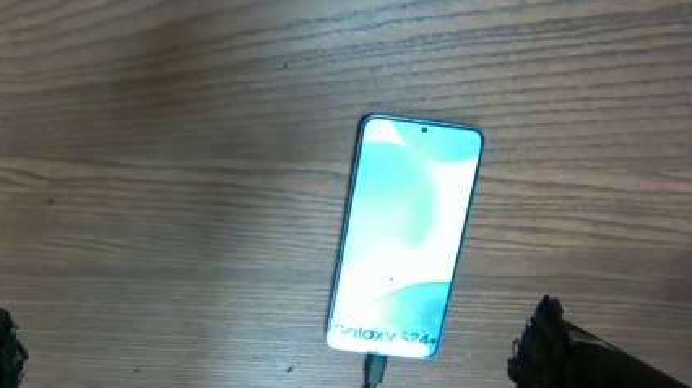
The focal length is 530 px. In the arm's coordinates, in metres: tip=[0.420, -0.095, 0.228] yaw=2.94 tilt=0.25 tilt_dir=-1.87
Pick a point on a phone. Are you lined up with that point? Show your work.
Phone: pixel (418, 155)
Going straight down, the gripper lands at: (266, 131)
Offset right in the picture ≈ 0.091 m
Offset up in the picture ≈ -0.012 m
Picture right, in the arm's axes = (cos(yaw), sin(yaw)) = (cos(2.94), sin(2.94)) = (-0.980, 0.200)
Picture up, in the arm's axes = (-sin(yaw), cos(yaw)) = (-0.200, -0.980)
Move = offset right × picture right + offset up × picture up = 0.091 × (-0.980, 0.200) + (-0.012) × (-0.200, -0.980) = (-0.087, 0.030) m
Goal = tip + move = (0.420, -0.095) + (-0.087, 0.030) = (0.333, -0.065) m
Length of the move = √((-0.087)² + 0.030²) = 0.092 m
Lined up (within 0.02 m)? 0.092 ≥ 0.02, so no
